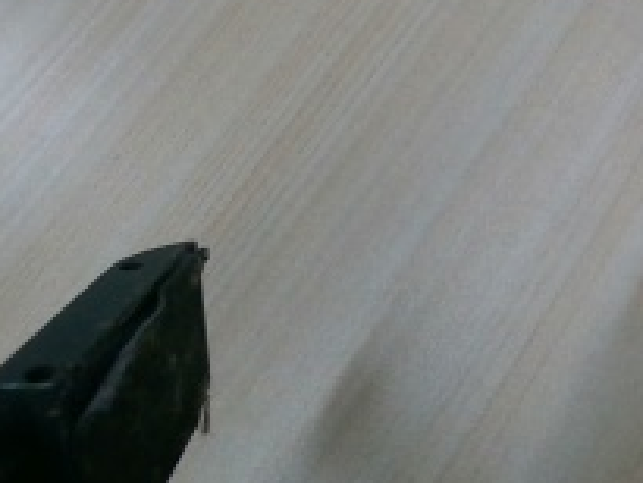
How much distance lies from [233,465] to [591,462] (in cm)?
6.2

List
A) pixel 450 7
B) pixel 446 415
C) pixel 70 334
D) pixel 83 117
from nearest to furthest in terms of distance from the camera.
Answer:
pixel 70 334 < pixel 446 415 < pixel 450 7 < pixel 83 117

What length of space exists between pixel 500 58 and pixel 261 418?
87 mm

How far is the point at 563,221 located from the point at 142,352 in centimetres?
7.8

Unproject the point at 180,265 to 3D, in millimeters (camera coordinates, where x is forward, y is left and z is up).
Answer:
(94, 19, -3)

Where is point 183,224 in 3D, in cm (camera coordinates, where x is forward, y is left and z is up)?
(15.1, 2.9, 0.4)

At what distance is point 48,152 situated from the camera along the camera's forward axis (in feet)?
0.569

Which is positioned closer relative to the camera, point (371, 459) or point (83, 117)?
point (371, 459)

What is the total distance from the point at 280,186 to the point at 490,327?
2.14 inches

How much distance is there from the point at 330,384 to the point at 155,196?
0.202 feet

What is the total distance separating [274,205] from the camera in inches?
5.70

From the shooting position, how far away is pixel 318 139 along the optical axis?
0.483 ft

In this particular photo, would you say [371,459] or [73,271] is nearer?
[371,459]

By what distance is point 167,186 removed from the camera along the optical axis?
15.7cm

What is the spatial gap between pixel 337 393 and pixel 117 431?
0.055m

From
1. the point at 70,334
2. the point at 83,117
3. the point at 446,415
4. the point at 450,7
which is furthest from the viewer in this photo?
the point at 83,117

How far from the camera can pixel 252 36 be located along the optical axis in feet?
0.546

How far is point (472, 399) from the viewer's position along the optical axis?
11.5 cm

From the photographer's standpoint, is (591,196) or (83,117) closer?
(591,196)

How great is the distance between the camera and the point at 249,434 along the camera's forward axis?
0.127 metres

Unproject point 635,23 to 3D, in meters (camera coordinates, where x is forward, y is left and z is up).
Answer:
(0.131, -0.064, 0.045)

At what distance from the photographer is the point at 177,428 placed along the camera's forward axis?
0.092 meters

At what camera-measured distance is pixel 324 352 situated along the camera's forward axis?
0.419 ft
